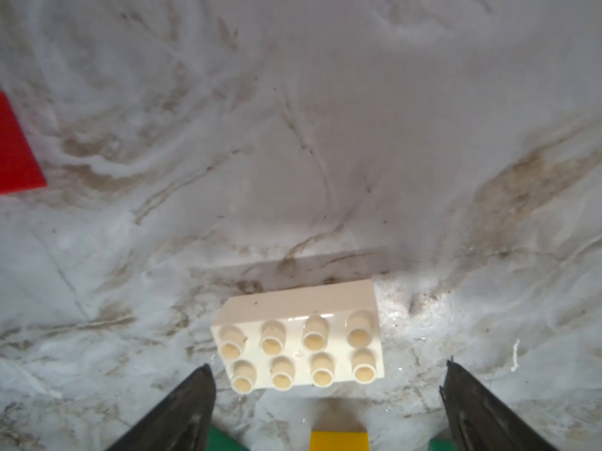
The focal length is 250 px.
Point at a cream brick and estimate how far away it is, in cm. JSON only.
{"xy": [298, 340], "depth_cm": 9.6}
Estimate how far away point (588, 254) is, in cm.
9.9
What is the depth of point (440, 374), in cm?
12.3
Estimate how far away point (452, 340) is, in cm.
11.6
